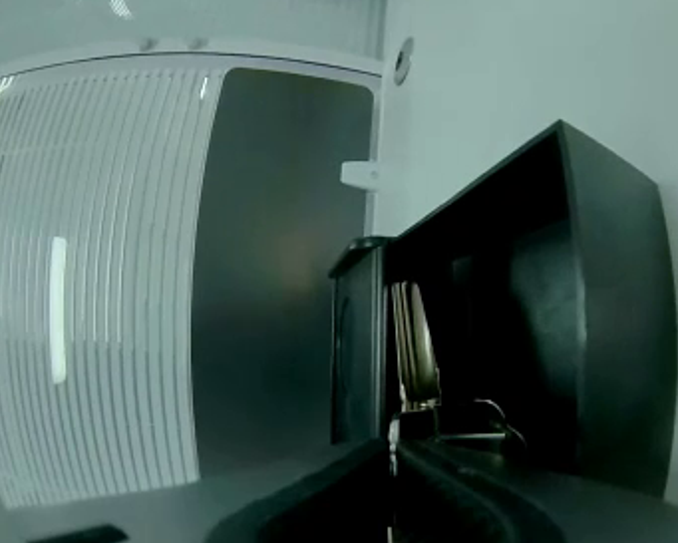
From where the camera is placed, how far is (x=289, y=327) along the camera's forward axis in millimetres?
421

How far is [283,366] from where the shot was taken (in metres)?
0.42

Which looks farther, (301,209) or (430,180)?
(301,209)

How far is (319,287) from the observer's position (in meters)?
0.43

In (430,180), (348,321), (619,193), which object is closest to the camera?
(619,193)

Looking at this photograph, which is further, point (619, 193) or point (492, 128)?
point (492, 128)

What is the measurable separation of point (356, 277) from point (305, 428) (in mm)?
310

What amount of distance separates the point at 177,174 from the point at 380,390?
0.46 meters

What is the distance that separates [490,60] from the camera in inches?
7.00

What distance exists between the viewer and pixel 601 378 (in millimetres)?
52

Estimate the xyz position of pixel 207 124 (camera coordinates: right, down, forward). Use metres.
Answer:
(-0.217, -0.238, 0.460)

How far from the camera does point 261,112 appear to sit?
1.423 ft

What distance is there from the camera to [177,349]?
1.438 feet

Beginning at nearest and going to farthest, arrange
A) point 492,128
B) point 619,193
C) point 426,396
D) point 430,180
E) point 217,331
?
point 619,193
point 426,396
point 492,128
point 430,180
point 217,331

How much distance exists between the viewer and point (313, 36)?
19.16 inches

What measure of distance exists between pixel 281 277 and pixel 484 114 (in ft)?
1.06

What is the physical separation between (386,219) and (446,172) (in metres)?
0.16

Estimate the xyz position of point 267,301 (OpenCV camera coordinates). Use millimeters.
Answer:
(-100, 41, 419)

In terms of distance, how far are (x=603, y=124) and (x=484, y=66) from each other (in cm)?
12.6

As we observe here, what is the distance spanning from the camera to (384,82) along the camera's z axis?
46.7cm

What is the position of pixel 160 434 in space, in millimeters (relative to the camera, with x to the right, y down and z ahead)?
(-296, 252, 419)

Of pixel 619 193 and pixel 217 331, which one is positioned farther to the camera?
pixel 217 331

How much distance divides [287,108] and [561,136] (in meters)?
0.46
